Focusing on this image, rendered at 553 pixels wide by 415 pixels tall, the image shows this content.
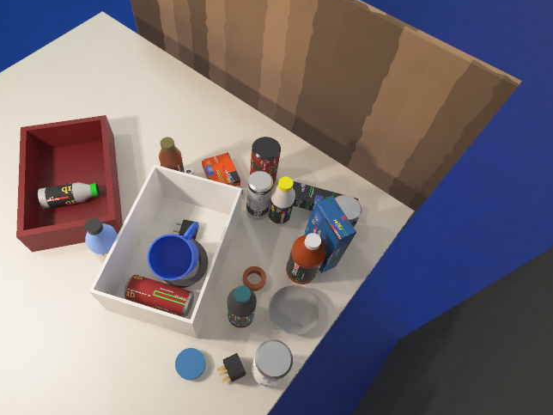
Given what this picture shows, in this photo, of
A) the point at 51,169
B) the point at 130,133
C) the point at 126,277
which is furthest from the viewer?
the point at 130,133

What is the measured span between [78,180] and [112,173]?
0.120 metres

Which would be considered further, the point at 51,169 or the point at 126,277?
the point at 51,169

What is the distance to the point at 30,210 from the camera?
862 millimetres

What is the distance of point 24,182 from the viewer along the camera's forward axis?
0.861 meters

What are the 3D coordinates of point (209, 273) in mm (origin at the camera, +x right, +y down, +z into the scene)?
(-128, 125, 752)

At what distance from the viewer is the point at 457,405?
28.92 inches

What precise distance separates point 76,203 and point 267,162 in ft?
1.512

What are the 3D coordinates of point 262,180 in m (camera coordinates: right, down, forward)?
(-0.031, -0.058, 0.854)

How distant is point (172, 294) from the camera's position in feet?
2.587

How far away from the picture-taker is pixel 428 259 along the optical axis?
176.8 cm

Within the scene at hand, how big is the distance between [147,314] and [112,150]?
44.9cm

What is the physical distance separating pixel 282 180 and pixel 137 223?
1.053 ft

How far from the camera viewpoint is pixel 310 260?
0.791m

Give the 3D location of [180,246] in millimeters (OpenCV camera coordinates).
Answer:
(-195, 79, 807)

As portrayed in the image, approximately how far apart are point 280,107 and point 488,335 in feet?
2.692

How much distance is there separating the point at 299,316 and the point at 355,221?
23.0 cm

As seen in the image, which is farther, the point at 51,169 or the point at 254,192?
the point at 51,169

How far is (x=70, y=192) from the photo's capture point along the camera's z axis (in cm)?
89.2

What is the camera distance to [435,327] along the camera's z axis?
1.220 metres

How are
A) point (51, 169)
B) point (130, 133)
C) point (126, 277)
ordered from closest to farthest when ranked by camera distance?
point (126, 277) < point (51, 169) < point (130, 133)

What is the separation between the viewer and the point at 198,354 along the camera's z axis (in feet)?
2.540

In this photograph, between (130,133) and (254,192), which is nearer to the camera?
(254,192)
